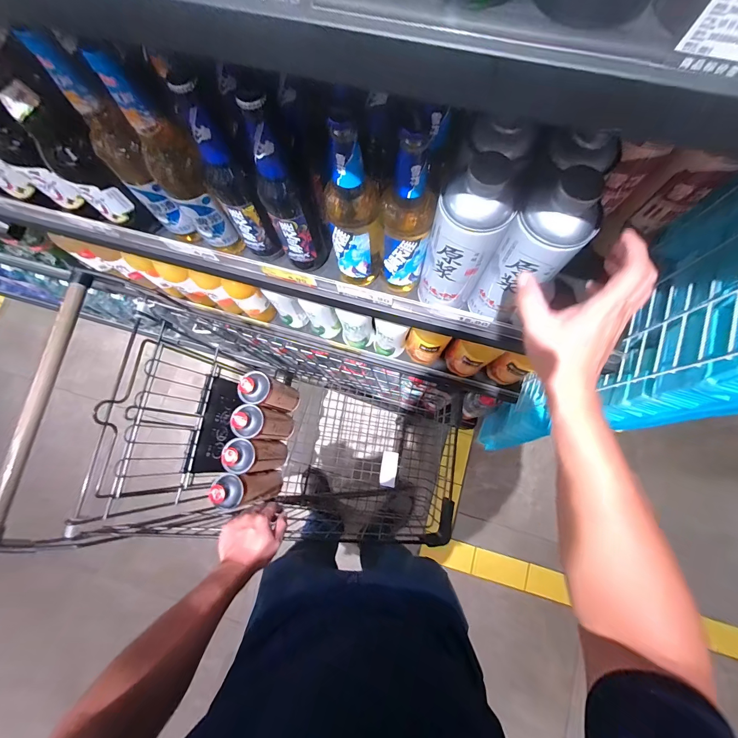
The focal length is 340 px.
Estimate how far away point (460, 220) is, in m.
0.381
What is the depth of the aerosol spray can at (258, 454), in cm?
84.7
